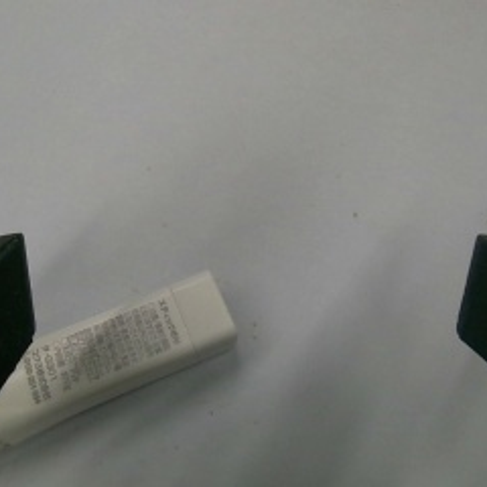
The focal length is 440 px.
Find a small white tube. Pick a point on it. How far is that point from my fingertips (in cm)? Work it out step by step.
Where the fingertips would meet: pixel (252, 251), depth: about 11.2 cm
Small white tube: pixel (118, 350), depth: about 11.2 cm
Forward = object depth - fingertip depth = 11.2 - 11.2 = 0.0 cm
Right of the fingertips: about -3.4 cm
Down from the fingertips: about 2.5 cm
Distance = sqrt(forward^2 + right^2 + down^2) = sqrt(0.0^2 + (-3.4)^2 + 2.5^2) = 4.2 cm
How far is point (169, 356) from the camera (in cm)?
11.2
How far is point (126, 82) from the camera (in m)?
0.168
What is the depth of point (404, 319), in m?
0.131
